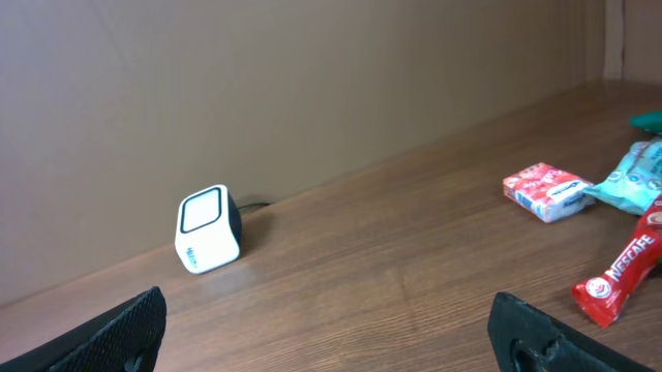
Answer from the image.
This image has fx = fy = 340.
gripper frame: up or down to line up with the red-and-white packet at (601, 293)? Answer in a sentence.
You'd move down.
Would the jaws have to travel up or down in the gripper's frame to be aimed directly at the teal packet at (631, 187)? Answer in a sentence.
Move down.
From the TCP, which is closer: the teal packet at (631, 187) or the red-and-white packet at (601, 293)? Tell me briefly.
The nearer one: the red-and-white packet.
